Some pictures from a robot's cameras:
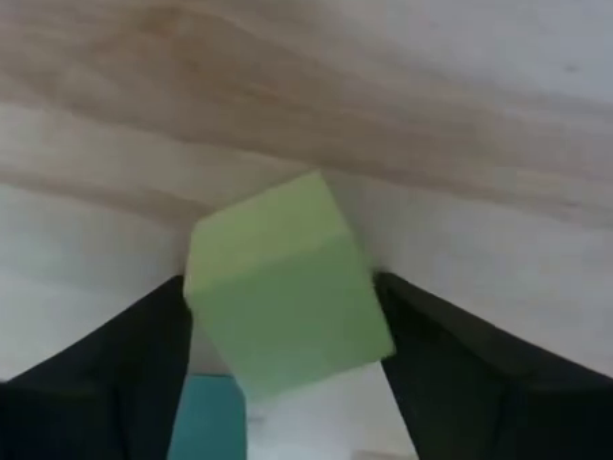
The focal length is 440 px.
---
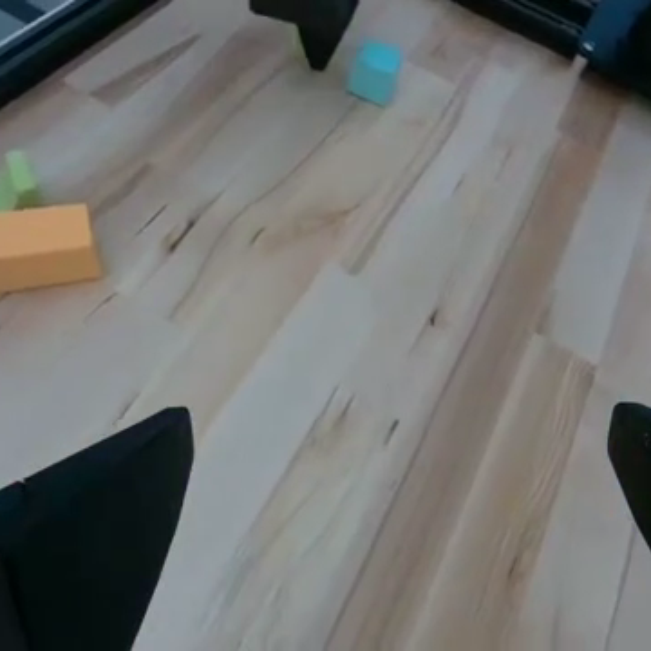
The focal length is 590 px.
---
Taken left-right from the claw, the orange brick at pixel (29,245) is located 17 centimeters to the left.
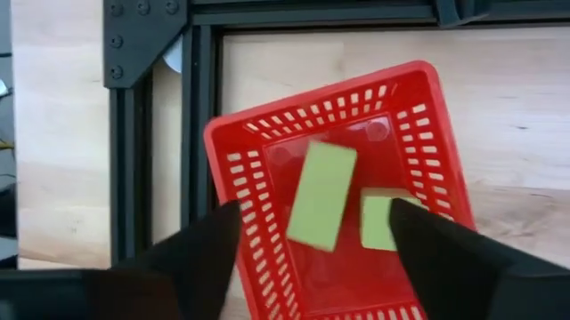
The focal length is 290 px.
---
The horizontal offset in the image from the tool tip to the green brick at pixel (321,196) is 1 centimeter to the right.
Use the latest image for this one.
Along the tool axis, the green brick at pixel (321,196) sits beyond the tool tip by 6 centimeters.
